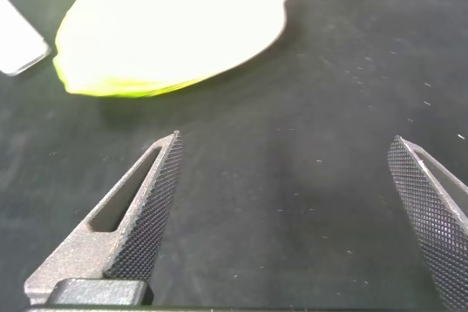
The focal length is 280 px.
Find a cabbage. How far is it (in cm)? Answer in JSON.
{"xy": [162, 42], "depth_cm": 20.1}
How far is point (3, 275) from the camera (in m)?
0.179
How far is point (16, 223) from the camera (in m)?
0.191
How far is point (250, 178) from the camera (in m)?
0.204
